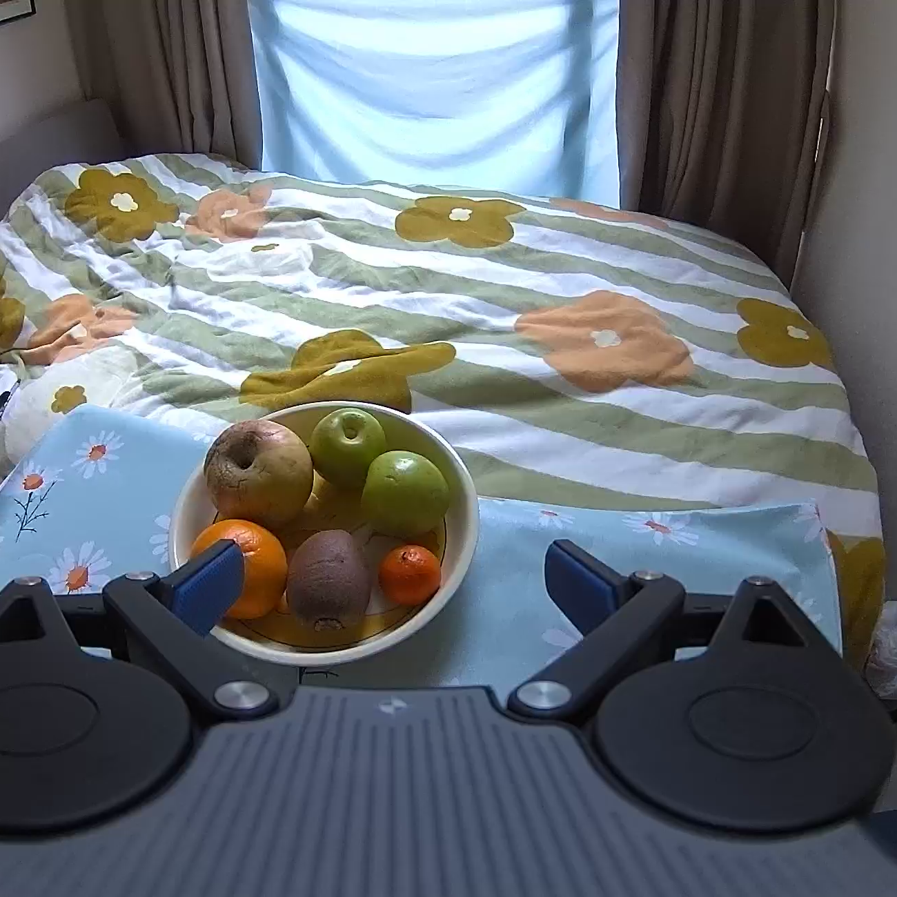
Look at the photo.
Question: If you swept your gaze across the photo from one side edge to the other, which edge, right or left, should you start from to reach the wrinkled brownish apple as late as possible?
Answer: Right.

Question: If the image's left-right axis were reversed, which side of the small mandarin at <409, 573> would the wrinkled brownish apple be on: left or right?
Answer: Right.

